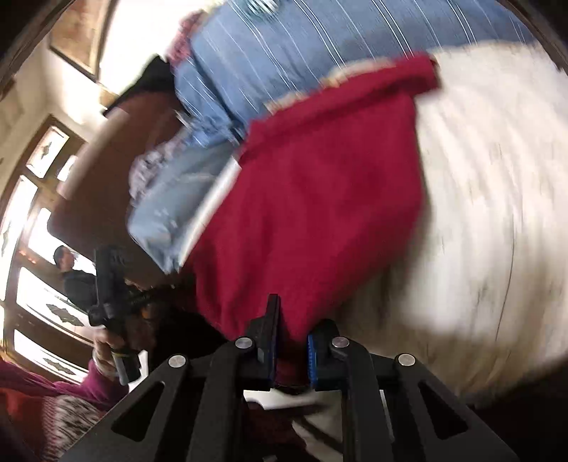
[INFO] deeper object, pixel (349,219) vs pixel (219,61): Pixel (219,61)
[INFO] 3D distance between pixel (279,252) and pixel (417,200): 12 centimeters
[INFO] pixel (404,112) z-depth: 18 centimeters
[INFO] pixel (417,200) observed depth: 14 centimeters
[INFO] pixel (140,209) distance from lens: 59 centimeters
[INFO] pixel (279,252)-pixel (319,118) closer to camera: Pixel (279,252)
